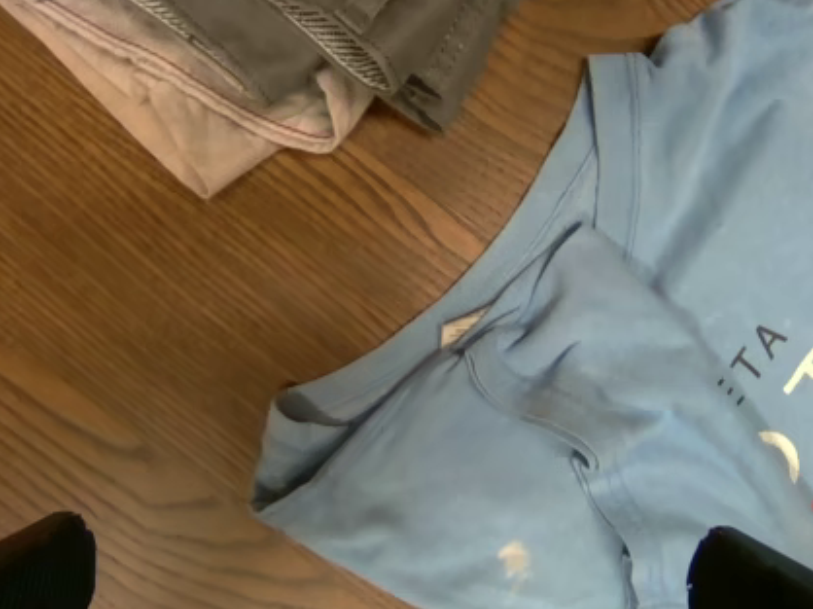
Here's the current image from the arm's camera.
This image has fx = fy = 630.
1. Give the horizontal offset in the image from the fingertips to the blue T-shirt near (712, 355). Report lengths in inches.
That's 5.5 inches right.
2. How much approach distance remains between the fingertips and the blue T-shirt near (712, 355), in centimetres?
Around 17.5 centimetres to go.
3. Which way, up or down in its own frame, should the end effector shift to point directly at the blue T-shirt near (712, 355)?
The gripper should go down.
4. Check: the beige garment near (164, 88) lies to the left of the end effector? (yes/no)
yes
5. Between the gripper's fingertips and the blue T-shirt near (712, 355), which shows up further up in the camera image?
In the camera image, the blue T-shirt near (712, 355) appears further up.
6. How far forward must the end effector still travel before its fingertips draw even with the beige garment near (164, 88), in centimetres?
Around 19.2 centimetres to go.
